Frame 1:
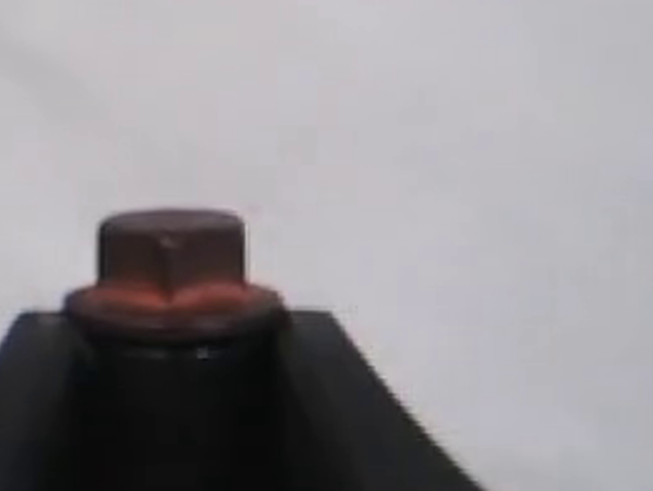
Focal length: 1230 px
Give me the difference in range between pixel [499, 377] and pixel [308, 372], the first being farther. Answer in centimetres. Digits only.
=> 44.4
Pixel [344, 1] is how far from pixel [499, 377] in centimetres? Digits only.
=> 29.7
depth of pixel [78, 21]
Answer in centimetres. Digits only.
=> 64.6
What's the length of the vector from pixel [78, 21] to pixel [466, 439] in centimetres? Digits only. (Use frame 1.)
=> 29.9
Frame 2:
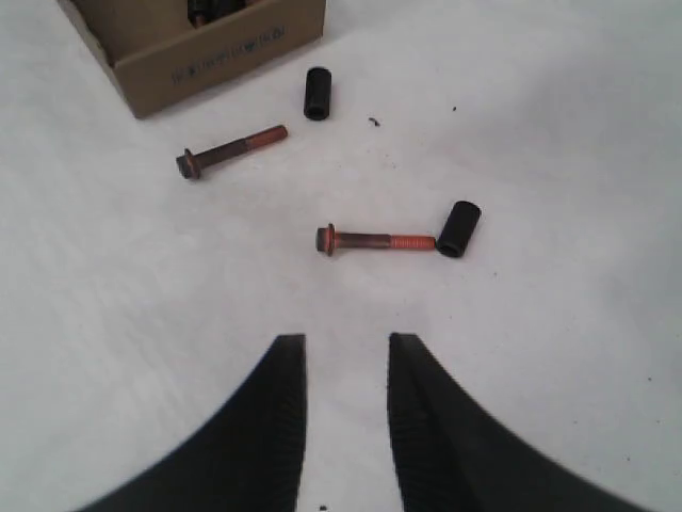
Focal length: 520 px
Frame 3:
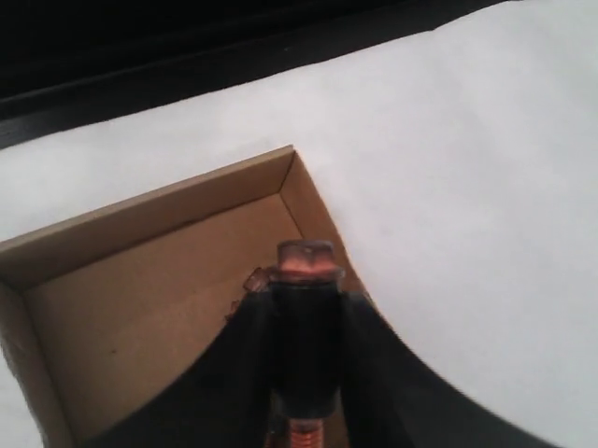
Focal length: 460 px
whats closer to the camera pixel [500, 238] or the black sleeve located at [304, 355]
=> black sleeve located at [304, 355]
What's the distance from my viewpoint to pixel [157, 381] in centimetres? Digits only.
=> 22.5
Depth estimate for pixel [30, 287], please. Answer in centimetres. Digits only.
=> 22.7
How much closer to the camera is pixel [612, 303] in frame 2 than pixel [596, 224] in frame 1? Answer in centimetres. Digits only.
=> 34.2
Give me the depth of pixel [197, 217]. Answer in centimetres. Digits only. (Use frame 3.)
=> 25.7
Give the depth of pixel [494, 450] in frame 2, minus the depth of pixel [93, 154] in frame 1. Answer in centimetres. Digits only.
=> -49.4
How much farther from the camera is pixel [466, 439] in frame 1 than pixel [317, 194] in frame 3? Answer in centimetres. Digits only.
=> 27.8
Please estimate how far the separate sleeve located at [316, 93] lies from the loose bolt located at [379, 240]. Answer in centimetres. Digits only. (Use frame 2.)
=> 10.9
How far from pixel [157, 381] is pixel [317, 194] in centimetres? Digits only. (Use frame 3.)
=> 12.0
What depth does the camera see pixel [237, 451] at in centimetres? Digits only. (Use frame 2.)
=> 7.2
